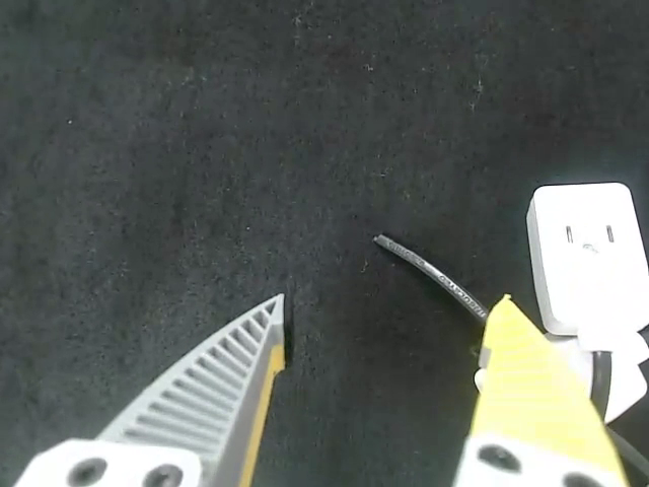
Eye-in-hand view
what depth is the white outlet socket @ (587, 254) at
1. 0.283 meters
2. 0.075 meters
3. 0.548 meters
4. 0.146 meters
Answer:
4
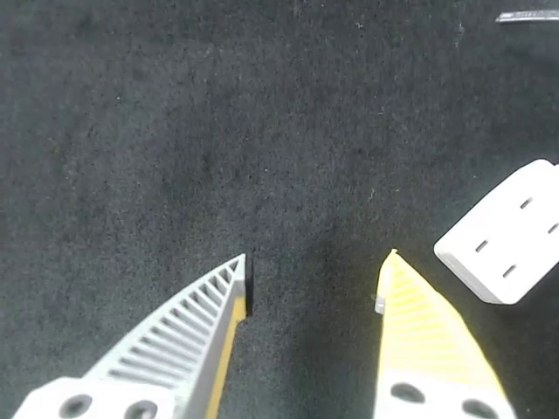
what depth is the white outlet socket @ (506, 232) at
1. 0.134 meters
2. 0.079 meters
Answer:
1
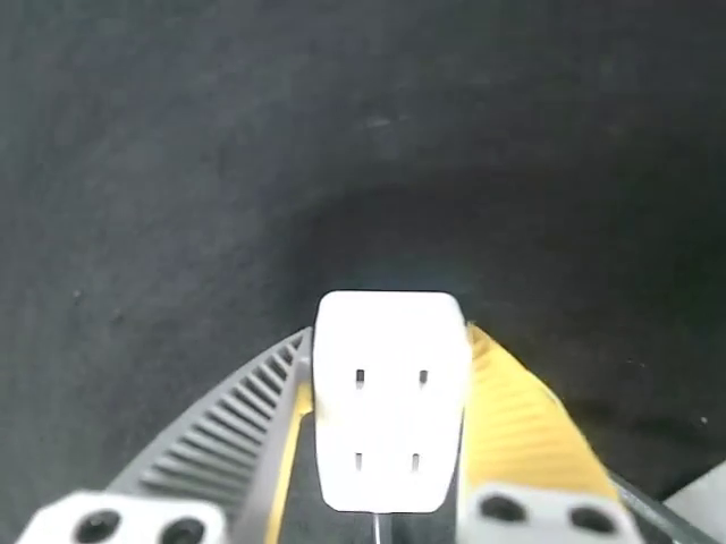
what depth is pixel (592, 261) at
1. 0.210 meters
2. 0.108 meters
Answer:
2
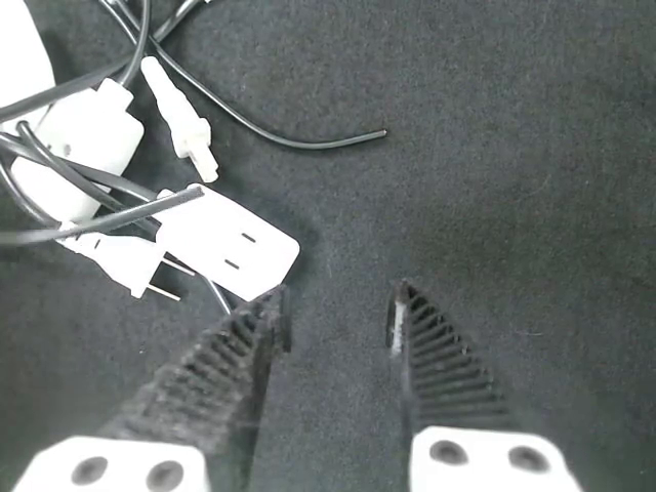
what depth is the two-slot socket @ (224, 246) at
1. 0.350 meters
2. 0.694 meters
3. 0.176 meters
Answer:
3
